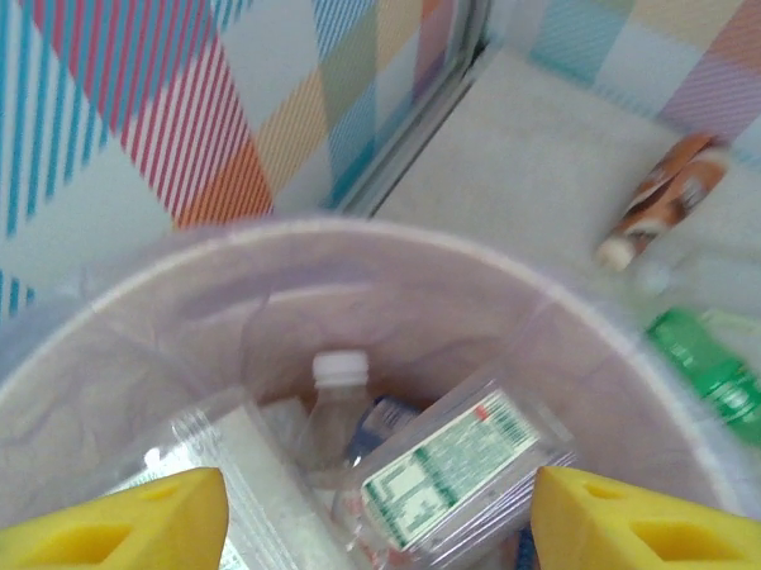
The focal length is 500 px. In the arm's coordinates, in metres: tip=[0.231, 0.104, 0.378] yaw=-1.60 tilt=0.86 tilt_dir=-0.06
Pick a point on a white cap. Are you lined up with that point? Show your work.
White cap: at (334, 380)
Where the gripper would land if lowered vertically: (367, 505)
Error right in the picture ≈ -0.017 m
Error up in the picture ≈ 0.069 m
Picture right, in the arm's axes = (cos(yaw), sin(yaw)) = (cos(-1.60), sin(-1.60)) = (-0.029, -1.000)
Picture up, in the arm's axes = (-sin(yaw), cos(yaw)) = (1.000, -0.029)
Move = error right · picture right + error up · picture up = -0.017 · (-0.029, -1.000) + 0.069 · (1.000, -0.029) = (0.069, 0.015) m
Goal = tip + move = (0.231, 0.104) + (0.069, 0.015) = (0.300, 0.119) m
Length of the move = √(0.069² + 0.015²) = 0.071 m
Lined up (within 0.02 m)? 0.071 ≥ 0.02, so no
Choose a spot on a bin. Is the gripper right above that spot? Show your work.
Bin: at (357, 233)
Where the gripper would land if lowered vertically: (367, 505)
Error right in the picture ≈ -0.004 m
Error up in the picture ≈ 0.098 m
Picture right, in the arm's axes = (cos(yaw), sin(yaw)) = (cos(-1.60), sin(-1.60)) = (-0.029, -1.000)
Picture up, in the arm's axes = (-sin(yaw), cos(yaw)) = (1.000, -0.029)
Move = error right · picture right + error up · picture up = -0.004 · (-0.029, -1.000) + 0.098 · (1.000, -0.029) = (0.098, 0.001) m
Goal = tip + move = (0.231, 0.104) + (0.098, 0.001) = (0.329, 0.105) m
Length of the move = √(0.098² + 0.001²) = 0.098 m
Lined up (within 0.02 m)? 0.098 ≥ 0.02, so no
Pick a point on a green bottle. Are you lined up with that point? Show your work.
Green bottle: at (718, 380)
Where the gripper would land if lowered vertically: (367, 505)
Error right in the picture ≈ 0.297 m
Error up in the picture ≈ 0.097 m
Picture right, in the arm's axes = (cos(yaw), sin(yaw)) = (cos(-1.60), sin(-1.60)) = (-0.029, -1.000)
Picture up, in the arm's axes = (-sin(yaw), cos(yaw)) = (1.000, -0.029)
Move = error right · picture right + error up · picture up = 0.297 · (-0.029, -1.000) + 0.097 · (1.000, -0.029) = (0.088, -0.300) m
Goal = tip + move = (0.231, 0.104) + (0.088, -0.300) = (0.319, -0.196) m
Length of the move = √(0.088² + (-0.300)²) = 0.313 m
Lined up (within 0.02 m)? 0.313 ≥ 0.02, so no
